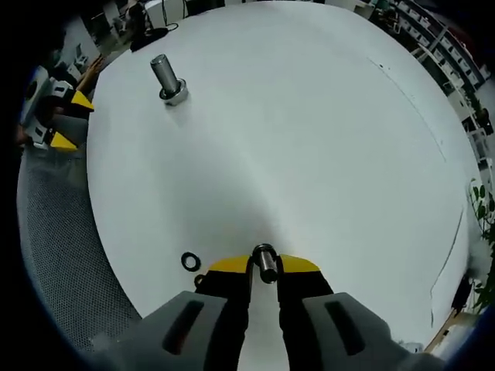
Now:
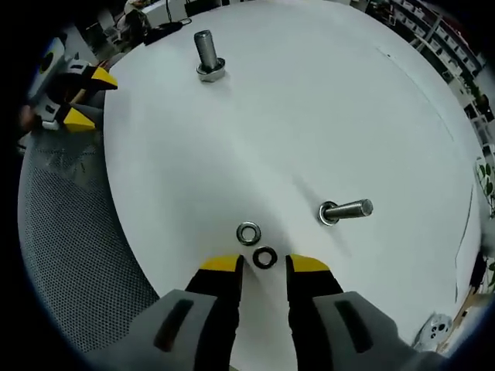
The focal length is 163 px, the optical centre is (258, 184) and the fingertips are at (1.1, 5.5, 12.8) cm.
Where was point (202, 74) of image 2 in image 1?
[163, 99]
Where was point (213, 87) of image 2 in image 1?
[175, 111]
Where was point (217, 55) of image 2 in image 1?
[177, 78]
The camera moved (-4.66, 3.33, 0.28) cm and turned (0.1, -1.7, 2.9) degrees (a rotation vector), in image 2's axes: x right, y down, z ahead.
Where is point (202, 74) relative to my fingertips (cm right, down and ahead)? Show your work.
In image 1: (163, 99)
Lens distortion: too large to triangulate
Estimated depth ≈ 15.3 cm
Right of the camera ≈ -6.7 cm
Down from the camera ≈ -13.0 cm
From the fingertips = (right, down, depth) - fingertips = (-6.7, -13.0, 15.3) - (1.1, 5.5, 12.8) = (-7.8, -18.5, 2.5) cm
Between the fingers? no
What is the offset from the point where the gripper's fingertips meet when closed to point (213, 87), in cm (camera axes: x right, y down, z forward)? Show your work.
In image 1: (175, 111)
Lens distortion: too large to triangulate
Estimated depth ≈ 16.6 cm
Right of the camera ≈ -5.4 cm
Down from the camera ≈ -11.6 cm
From the fingertips = (right, down, depth) - fingertips = (-5.4, -11.6, 16.6) - (1.1, 5.5, 12.8) = (-6.5, -17.1, 3.8) cm
Between the fingers? no
